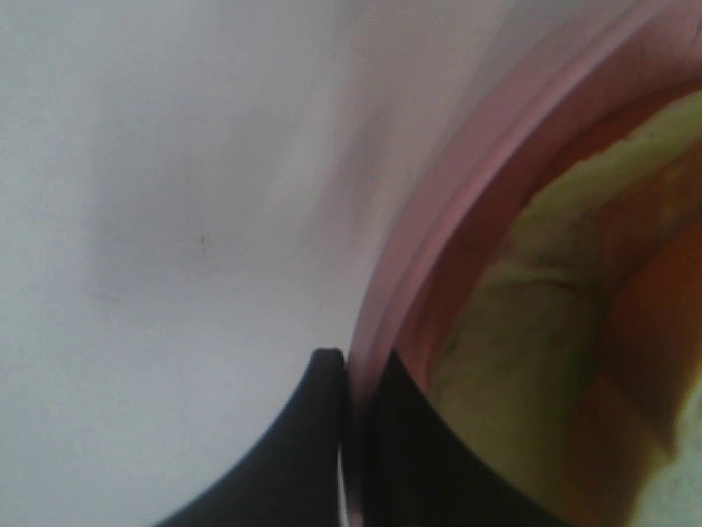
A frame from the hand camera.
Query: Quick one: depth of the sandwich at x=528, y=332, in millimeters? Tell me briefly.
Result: From where the picture was taken, the sandwich at x=528, y=332 is about 125 mm away.
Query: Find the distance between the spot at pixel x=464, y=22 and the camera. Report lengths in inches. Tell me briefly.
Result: From where the picture was taken, the spot at pixel x=464, y=22 is about 6.3 in away.
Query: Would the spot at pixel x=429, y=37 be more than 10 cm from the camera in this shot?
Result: Yes
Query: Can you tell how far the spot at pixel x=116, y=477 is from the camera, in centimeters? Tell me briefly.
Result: The camera sees the spot at pixel x=116, y=477 at a depth of 18.7 cm.
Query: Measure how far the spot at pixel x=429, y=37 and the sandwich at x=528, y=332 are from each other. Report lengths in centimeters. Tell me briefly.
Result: Going straight from the spot at pixel x=429, y=37 to the sandwich at x=528, y=332 covers 8.8 cm.
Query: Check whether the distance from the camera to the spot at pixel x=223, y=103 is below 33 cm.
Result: Yes
